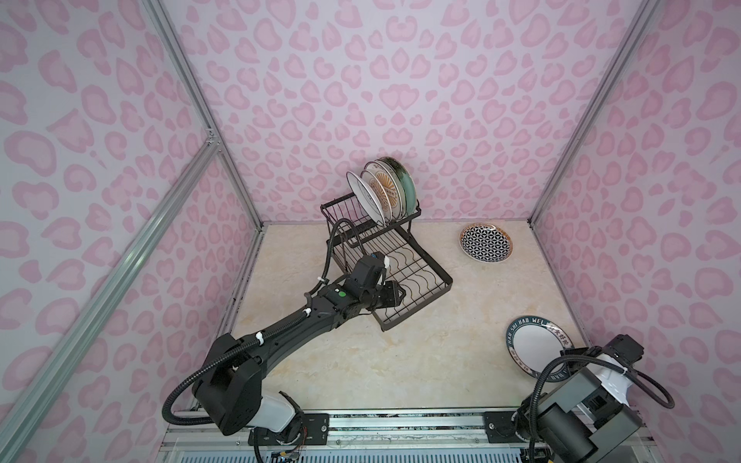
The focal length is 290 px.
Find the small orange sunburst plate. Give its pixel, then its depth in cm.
(371, 181), 83.2 cm
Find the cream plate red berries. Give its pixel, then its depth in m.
(389, 162), 0.861 m
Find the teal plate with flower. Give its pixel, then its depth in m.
(408, 183), 0.859 m
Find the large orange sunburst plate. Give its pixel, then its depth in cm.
(383, 177), 84.4 cm
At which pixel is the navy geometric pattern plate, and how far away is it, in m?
(489, 244), 1.146 m
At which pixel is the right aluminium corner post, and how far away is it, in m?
(649, 7), 0.694 m
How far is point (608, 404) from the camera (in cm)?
44.2
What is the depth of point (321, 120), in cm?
93.9
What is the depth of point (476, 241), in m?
1.153
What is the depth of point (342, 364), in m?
0.862
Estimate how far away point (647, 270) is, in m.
0.754
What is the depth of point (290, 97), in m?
0.884
